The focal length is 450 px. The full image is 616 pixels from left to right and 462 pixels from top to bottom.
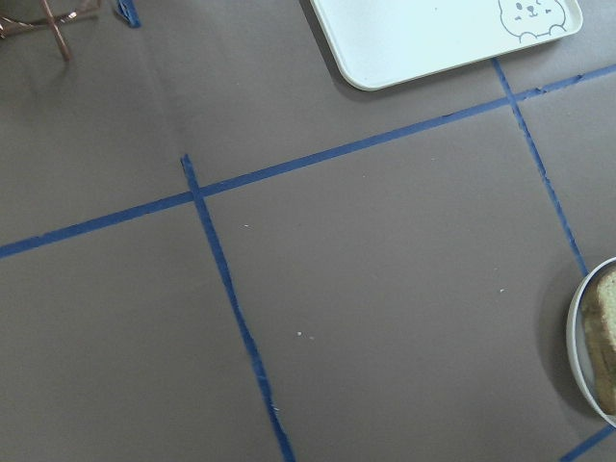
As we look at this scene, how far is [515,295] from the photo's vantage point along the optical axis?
509mm

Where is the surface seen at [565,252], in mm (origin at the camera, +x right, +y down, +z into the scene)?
(312, 24, 541)

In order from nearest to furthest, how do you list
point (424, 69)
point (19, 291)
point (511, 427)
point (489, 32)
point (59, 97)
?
1. point (19, 291)
2. point (59, 97)
3. point (511, 427)
4. point (424, 69)
5. point (489, 32)

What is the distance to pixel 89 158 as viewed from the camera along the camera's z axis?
0.398m

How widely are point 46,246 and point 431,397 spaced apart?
387 mm

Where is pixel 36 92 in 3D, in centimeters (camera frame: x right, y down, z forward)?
(-24.2, -12.5, 39.5)

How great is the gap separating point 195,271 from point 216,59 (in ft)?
0.707

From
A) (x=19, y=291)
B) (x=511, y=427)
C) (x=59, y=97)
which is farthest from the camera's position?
(x=511, y=427)

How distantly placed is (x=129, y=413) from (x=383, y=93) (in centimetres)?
40.6

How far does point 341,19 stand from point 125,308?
0.377m

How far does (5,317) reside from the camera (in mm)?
358

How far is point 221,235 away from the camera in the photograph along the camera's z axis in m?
0.419

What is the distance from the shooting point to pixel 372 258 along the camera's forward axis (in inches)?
18.22

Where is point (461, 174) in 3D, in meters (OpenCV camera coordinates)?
(0.178, -0.067, 0.517)

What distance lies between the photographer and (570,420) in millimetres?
495

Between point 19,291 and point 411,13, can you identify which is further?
point 411,13

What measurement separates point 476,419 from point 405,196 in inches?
9.62

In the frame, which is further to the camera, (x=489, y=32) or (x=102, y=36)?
(x=489, y=32)

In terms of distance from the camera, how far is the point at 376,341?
0.448 m

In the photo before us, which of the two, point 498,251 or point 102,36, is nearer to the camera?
point 102,36

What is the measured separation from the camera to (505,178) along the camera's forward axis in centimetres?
53.6

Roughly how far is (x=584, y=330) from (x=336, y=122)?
0.360 metres

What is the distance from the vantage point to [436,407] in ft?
1.486
